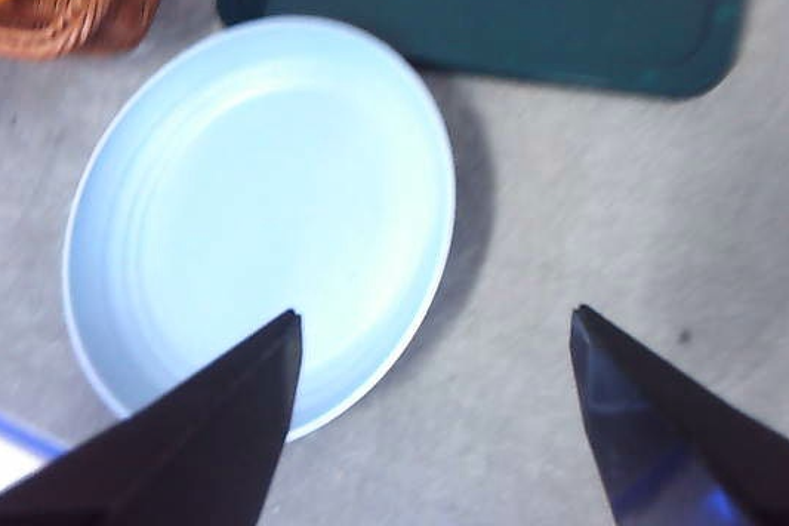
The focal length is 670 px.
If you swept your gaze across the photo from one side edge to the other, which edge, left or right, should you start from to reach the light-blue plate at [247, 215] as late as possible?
right

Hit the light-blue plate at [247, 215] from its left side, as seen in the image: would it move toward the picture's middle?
yes

